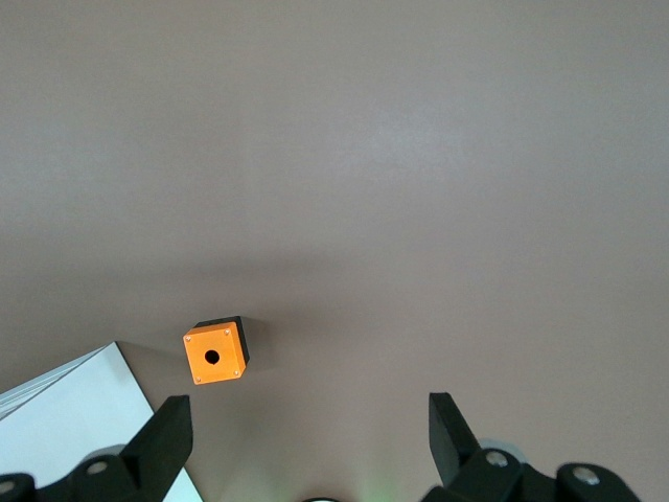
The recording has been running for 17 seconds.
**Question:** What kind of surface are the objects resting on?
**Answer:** They are on a plain, smooth, greyish-beige surface.

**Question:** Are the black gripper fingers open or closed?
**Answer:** Open

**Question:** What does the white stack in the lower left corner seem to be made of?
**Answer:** Paper or thin card

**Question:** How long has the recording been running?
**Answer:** 17 seconds

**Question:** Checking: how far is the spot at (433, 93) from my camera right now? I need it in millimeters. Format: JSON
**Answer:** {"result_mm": 596}

